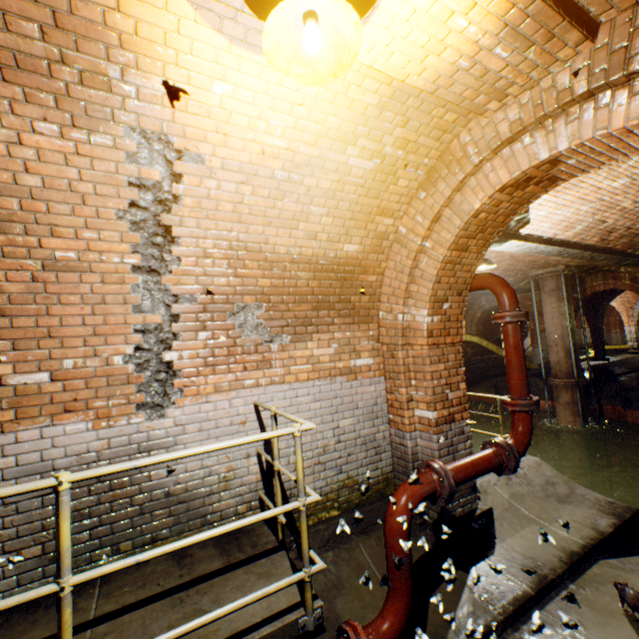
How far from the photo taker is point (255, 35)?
2.07 meters

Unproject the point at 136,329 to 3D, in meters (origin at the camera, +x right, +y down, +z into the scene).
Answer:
(-1.72, 0.10, 2.99)

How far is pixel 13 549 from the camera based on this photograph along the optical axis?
8.26 ft

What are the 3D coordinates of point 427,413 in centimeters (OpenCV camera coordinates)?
(133, 116, 393)

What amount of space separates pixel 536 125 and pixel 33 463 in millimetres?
5037

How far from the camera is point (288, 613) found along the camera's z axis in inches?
85.6

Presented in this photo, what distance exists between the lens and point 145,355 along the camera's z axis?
3035 mm

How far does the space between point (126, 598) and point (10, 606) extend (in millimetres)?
1221

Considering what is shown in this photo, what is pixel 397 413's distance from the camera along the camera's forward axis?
4172mm

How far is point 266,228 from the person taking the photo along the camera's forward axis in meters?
3.27

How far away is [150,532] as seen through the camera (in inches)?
117

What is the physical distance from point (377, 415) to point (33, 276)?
392cm

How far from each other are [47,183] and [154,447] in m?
2.37

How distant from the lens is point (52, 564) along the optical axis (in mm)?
2619

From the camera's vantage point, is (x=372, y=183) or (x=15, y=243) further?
(x=372, y=183)

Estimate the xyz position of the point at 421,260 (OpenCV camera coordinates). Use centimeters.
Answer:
(124, -72, 388)

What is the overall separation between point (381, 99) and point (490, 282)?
2430 millimetres

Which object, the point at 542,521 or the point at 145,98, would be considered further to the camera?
the point at 542,521

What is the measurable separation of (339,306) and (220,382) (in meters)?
1.70

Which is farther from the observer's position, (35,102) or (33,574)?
(33,574)

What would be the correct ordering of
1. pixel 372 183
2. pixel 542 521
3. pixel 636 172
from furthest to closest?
pixel 636 172
pixel 542 521
pixel 372 183

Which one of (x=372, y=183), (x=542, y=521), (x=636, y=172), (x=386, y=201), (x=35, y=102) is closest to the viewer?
(x=35, y=102)

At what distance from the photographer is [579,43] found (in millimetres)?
2225
